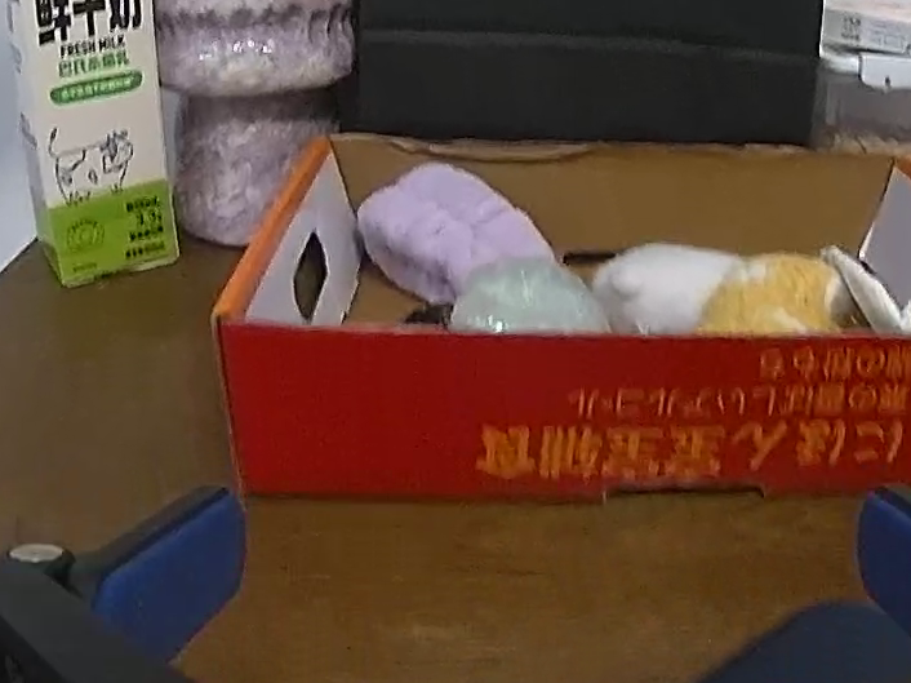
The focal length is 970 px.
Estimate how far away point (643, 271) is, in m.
0.419
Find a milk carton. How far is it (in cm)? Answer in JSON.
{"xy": [88, 69], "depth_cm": 45.4}
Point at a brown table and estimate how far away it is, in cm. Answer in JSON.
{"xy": [43, 430], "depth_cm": 35.7}
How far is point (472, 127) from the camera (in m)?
0.525
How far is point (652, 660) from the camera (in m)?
0.267
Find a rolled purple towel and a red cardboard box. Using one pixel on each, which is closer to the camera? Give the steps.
Rolled purple towel: at (449, 230), depth ≈ 46.0 cm
Red cardboard box: at (662, 417), depth ≈ 32.3 cm
Depths: 32.3 < 46.0
Closer to the camera: red cardboard box
